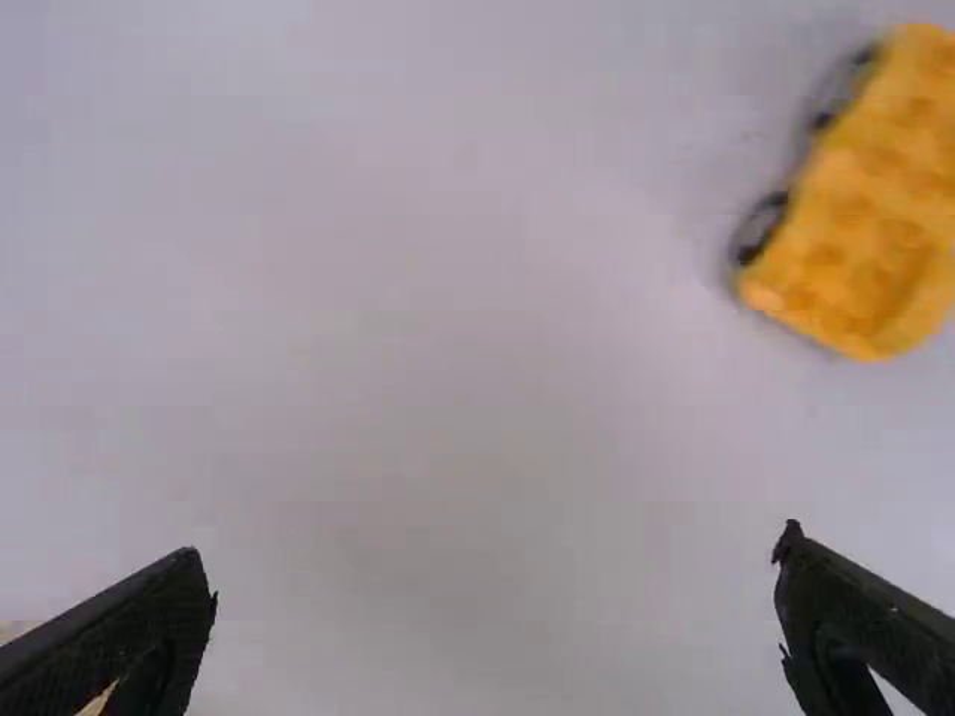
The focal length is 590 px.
hand move to the orange-yellow block at column 854, row 269	right by 0.113m, up by 0.020m and forward by 0.105m
